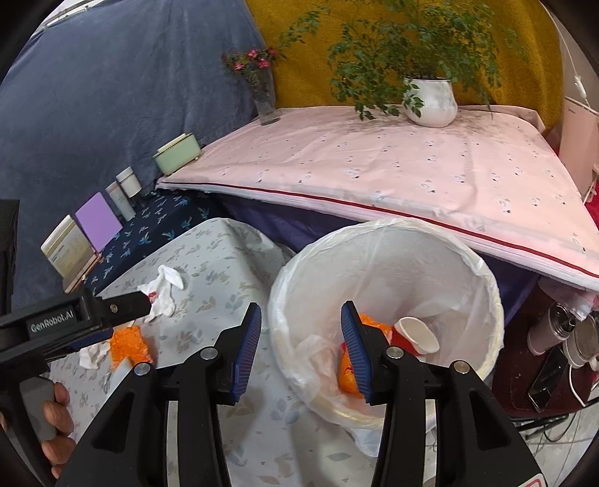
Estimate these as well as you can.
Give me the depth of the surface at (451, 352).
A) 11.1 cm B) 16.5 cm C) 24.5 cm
C
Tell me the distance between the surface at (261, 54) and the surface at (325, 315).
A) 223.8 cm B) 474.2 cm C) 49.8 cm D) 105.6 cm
D
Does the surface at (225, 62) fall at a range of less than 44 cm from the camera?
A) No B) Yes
A
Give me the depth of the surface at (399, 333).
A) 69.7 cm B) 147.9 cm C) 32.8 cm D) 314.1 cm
C
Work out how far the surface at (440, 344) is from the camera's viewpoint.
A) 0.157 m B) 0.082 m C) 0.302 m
C
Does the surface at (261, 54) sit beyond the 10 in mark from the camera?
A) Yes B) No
A
